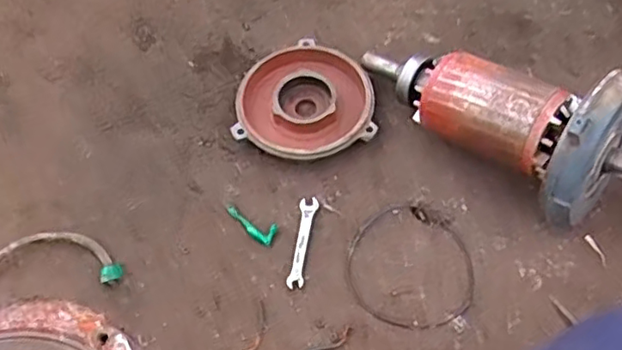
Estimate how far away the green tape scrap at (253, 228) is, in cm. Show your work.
Opposite edges: (226, 209), (277, 231)
Real span across the line of sight ≈ 7.1 cm
Span in pixels = √((277 - 226)² + (231 - 209)²) = 56 px
Focal length ≈ 620 px
Depth = focal length × real span / span in pixels = 620 × 7.1 / 56 = 78.6 cm
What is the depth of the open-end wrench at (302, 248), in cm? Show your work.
Opposite edges: (310, 198), (292, 290)
Real span across the line of sight ≈ 11.6 cm
Span in pixels = √((310 - 292)² + (290 - 198)²) = 94 px
Depth = focal length × real span / span in pixels = 620 × 11.6 / 94 = 76.5 cm
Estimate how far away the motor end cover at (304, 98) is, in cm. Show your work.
Opposite edges: (234, 100), (375, 100)
Real span across the line of sight ≈ 19.2 cm
Span in pixels = 375 - 234 = 141 px
Depth = focal length × real span / span in pixels = 620 × 19.2 / 141 = 84.4 cm
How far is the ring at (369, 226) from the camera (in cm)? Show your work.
Opposite edges: (345, 266), (473, 266)
Real span across the line of sight ≈ 15.4 cm
Span in pixels = 473 - 345 = 128 px
Depth = focal length × real span / span in pixels = 620 × 15.4 / 128 = 74.6 cm
